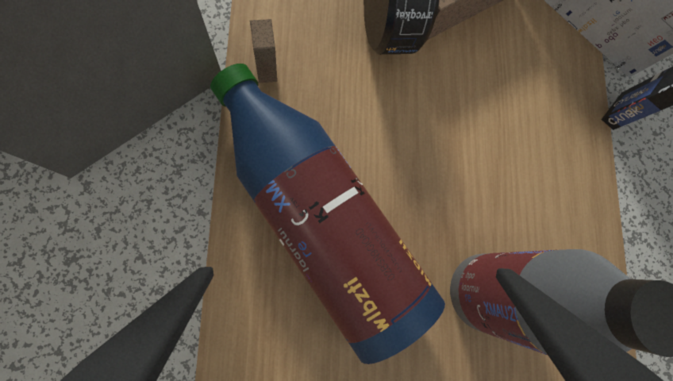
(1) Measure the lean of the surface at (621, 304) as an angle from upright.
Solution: Roughly 0°.
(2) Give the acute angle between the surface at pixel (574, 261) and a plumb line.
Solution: Roughly 30°.
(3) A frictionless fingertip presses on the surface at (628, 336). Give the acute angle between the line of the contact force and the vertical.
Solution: Roughly 90°.
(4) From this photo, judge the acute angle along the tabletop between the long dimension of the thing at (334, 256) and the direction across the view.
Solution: Roughly 55°.
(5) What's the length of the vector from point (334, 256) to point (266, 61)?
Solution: Roughly 14.8 centimeters.
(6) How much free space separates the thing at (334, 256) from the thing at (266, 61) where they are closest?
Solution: Roughly 0.7 centimeters.
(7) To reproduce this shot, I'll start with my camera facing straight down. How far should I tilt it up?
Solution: Roughly 13°.
